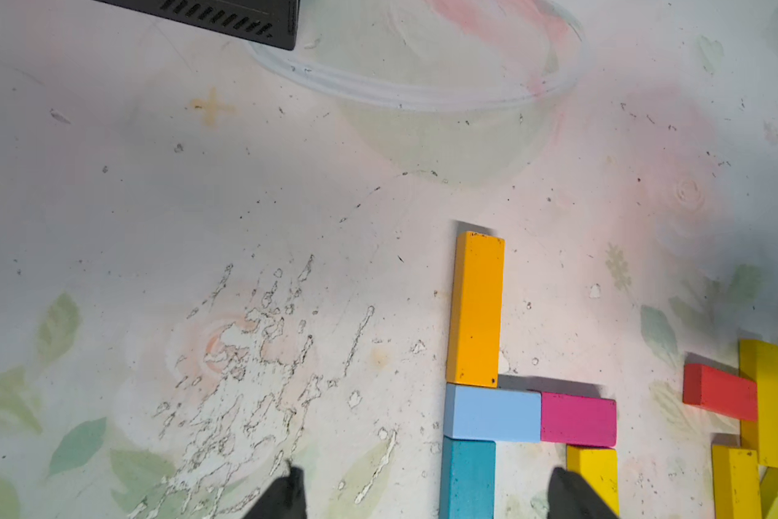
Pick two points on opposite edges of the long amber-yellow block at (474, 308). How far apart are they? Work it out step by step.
True span ≈ 3.2 cm
Edge pixels: (451, 307), (501, 311)
Span in pixels = √((501 − 451)² + (311 − 307)²) = 50 px
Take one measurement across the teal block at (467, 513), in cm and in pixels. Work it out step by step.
True span ≈ 3.1 cm
Edge pixels: (439, 512), (492, 514)
Span in pixels = √((492 − 439)² + (514 − 512)²) = 53 px
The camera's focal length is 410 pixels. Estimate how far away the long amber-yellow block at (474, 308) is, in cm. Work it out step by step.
Depth = focal length × true span ÷ span in pixels = 410 × 3.2 ÷ 50 = 26.2 cm
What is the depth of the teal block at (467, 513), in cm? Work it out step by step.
Depth = focal length × true span ÷ span in pixels = 410 × 3.1 ÷ 53 = 24.0 cm
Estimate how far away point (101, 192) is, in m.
0.217
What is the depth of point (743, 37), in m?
0.436
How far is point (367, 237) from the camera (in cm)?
25.9
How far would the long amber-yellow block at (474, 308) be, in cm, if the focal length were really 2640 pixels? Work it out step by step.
Depth = focal length × true span ÷ span in pixels = 2640 × 3.2 ÷ 50 = 169.0 cm
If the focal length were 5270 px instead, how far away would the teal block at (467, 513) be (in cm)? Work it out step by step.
Depth = focal length × true span ÷ span in pixels = 5270 × 3.1 ÷ 53 = 308.2 cm
